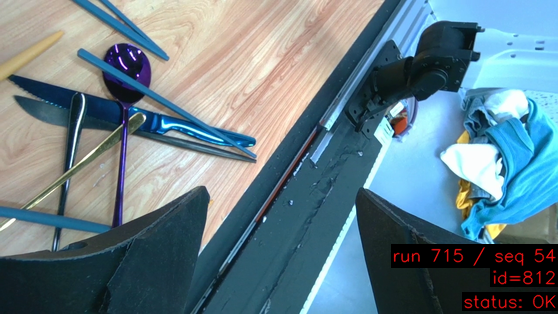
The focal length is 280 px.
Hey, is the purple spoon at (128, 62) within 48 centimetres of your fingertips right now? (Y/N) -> Y.
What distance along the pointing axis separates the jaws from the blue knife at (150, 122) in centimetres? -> 11.4
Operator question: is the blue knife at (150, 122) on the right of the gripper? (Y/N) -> N.
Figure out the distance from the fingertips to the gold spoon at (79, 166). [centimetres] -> 18.4
